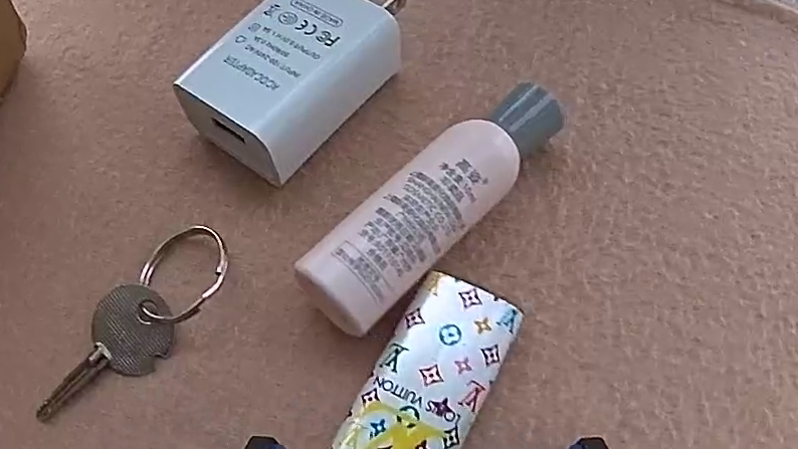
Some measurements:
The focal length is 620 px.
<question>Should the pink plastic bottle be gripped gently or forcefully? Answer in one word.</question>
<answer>Gently</answer>
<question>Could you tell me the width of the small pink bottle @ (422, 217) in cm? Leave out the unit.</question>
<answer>1.9</answer>
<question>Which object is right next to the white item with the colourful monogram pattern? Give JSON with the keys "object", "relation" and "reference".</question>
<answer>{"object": "pink bottle", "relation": "next to", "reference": "white item with colourful monogram pattern"}</answer>
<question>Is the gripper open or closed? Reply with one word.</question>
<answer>Open</answer>
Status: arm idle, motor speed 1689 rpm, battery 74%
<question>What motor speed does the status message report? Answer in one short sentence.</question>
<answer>The motor speed is 1689 rpm.</answer>
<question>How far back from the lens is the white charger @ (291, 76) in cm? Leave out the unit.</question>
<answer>13.2</answer>
